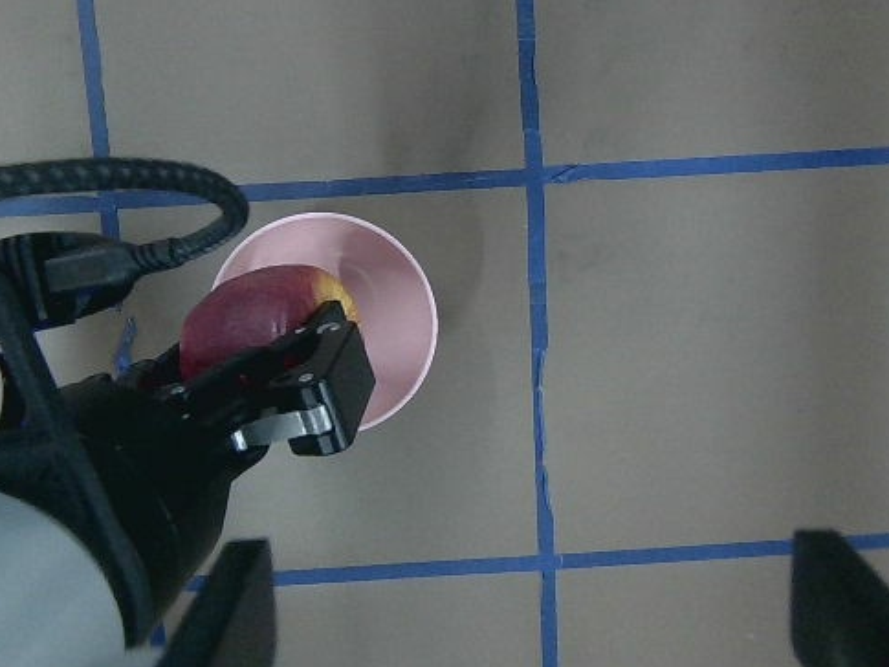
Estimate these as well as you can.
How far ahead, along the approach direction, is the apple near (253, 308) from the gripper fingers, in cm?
roughly 19.1 cm
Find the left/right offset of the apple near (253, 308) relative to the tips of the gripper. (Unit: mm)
100 mm to the left
